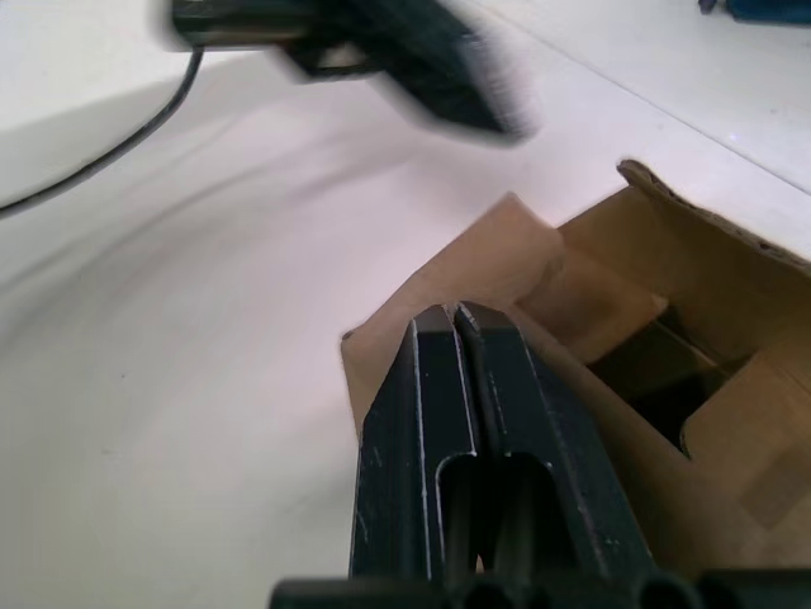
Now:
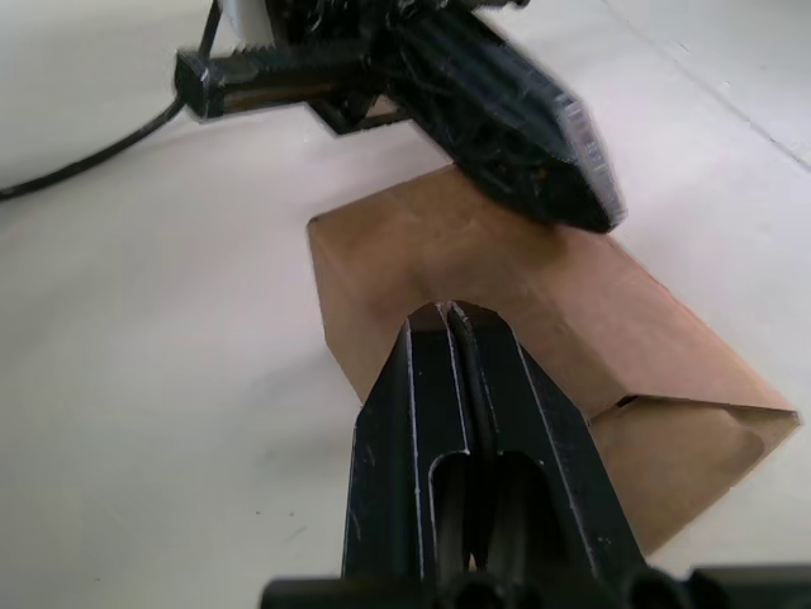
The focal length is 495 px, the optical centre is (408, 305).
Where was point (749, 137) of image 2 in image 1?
[751, 168]
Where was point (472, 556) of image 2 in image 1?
on the gripper
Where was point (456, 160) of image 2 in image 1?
moved
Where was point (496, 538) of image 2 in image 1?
on the gripper
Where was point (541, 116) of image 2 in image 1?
moved
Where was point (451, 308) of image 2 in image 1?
on the gripper
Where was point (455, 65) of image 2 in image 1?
moved
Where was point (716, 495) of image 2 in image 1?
out of view
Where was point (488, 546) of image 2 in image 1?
on the gripper
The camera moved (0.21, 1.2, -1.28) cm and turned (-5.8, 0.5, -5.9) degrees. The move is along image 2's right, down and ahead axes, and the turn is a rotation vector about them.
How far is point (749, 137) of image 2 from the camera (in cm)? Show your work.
Match in image 1: (751, 168)
Lens distortion: small
Without the rotation = (751, 168) rotated by (5.8, -0.5, 5.9) degrees = (770, 151)
Disparity in x = 770 − 749 = 21 px
Pixels from centre = 770 − 408 = 362 px
Depth = (focal length × move right − pixels from centre × move ahead) ÷ disparity = (495 × 0.21 − 362 × (-1.28)) ÷ 21 = (103.95 − (-463.36)) ÷ 21 = 567.31 ÷ 21 = 27.0 cm
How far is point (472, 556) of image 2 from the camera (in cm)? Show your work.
Match in image 1: it moves with the camera, so can't triangulate
Depth ≈ 6.7 cm
